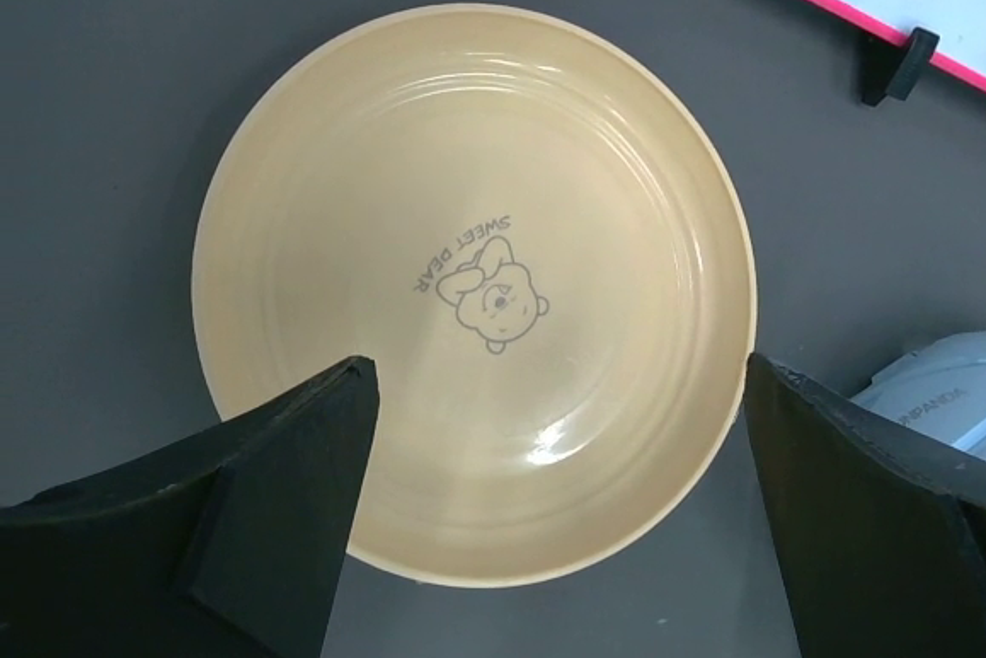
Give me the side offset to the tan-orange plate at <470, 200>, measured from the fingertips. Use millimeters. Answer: left 32 millimeters
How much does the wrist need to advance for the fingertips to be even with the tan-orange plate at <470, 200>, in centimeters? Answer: roughly 10.0 centimeters
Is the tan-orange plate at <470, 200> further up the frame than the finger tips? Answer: yes
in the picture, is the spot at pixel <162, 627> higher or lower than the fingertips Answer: lower
